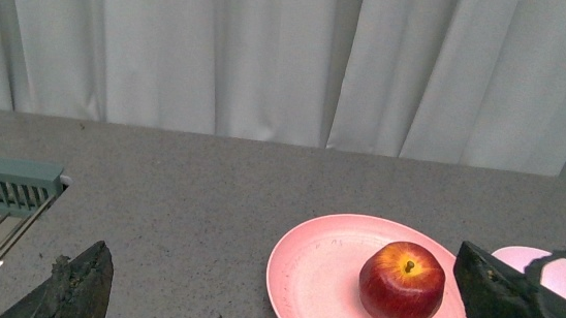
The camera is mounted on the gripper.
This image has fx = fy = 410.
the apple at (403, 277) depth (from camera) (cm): 38
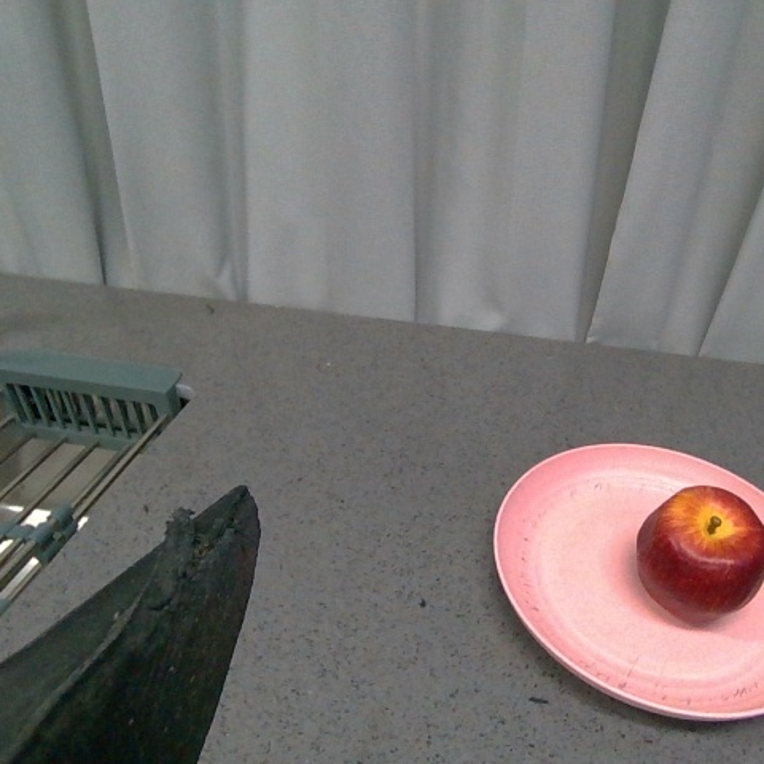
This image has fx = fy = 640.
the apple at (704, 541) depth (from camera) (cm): 38
